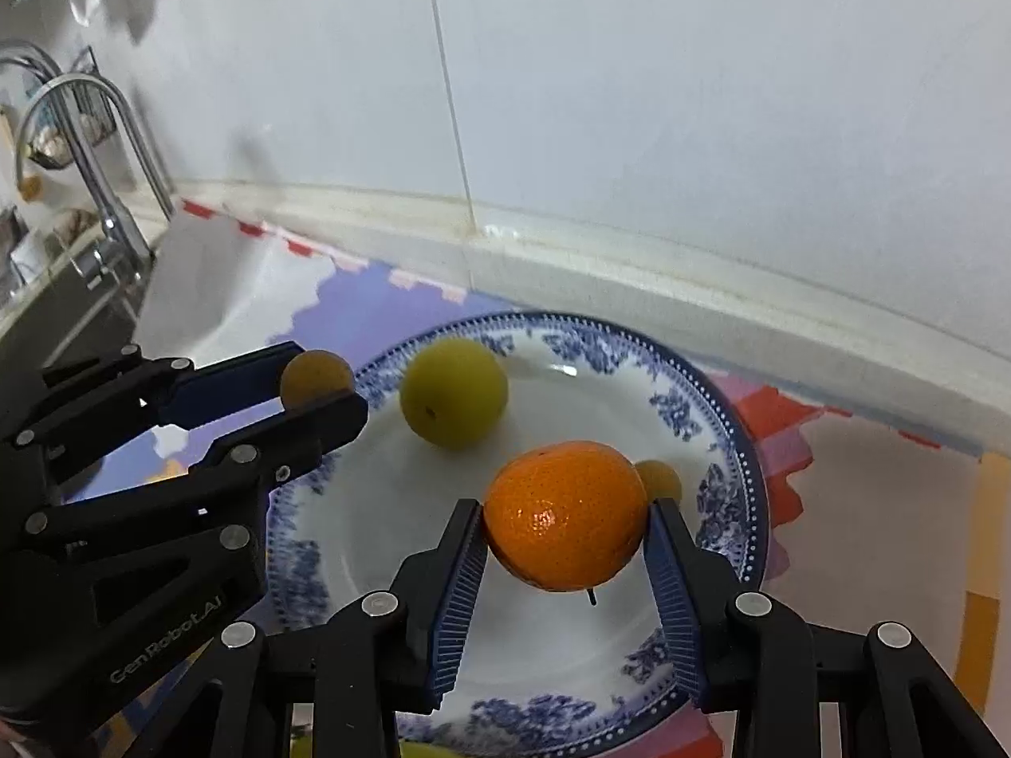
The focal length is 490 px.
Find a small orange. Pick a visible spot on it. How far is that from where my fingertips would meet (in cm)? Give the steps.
Where the fingertips would meet: pixel (569, 514), depth ≈ 12.9 cm
Small orange: pixel (564, 512), depth ≈ 10.3 cm
Forward = object depth - fingertip depth = 10.3 - 12.9 = -2.6 cm
Right of the fingertips ≈ -0.1 cm
Down from the fingertips ≈ -0.8 cm
Distance = sqrt(forward^2 + right^2 + down^2) = sqrt((-2.6)^2 + (-0.1)^2 + (-0.8)^2) = 2.7 cm
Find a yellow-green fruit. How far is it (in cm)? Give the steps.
Pixel: (454, 393)
Edges: (423, 437), (484, 346)
Apparent span = sqrt((484 - 423)^2 + (437 - 346)^2) = 110 px
Actual span ≈ 4.9 cm
Distance from the camera = focal length * actual span / apparent span = 490 * 4.9 / 110 = 21.8 cm
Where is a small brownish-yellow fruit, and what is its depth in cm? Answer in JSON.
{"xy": [662, 483], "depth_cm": 18.7}
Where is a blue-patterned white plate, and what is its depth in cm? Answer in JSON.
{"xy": [560, 681], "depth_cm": 15.3}
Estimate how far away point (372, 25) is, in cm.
19.7
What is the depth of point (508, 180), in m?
0.244
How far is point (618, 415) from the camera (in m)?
0.231
